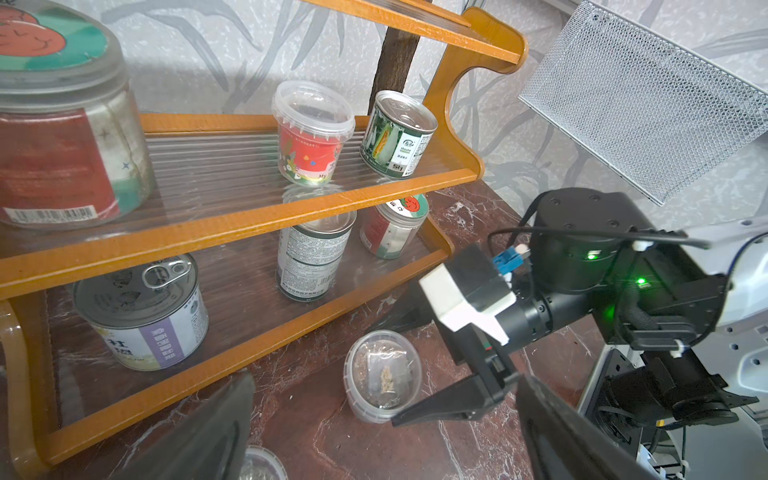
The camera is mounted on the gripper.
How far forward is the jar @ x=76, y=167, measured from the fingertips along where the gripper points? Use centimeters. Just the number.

8.1

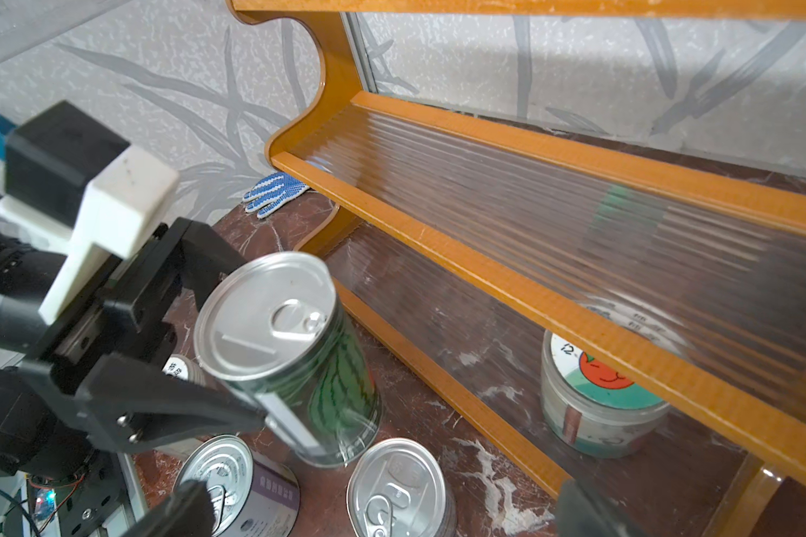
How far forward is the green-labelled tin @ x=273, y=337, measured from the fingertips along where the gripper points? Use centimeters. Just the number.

9.1

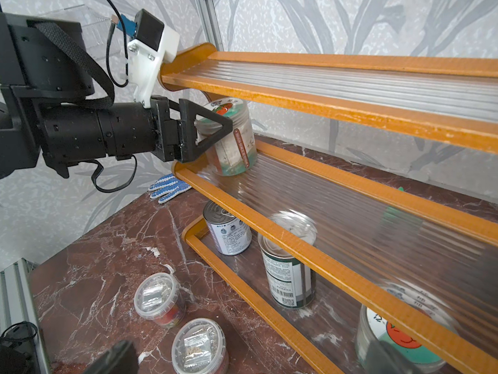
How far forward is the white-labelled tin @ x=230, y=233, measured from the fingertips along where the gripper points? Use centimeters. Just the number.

30.3

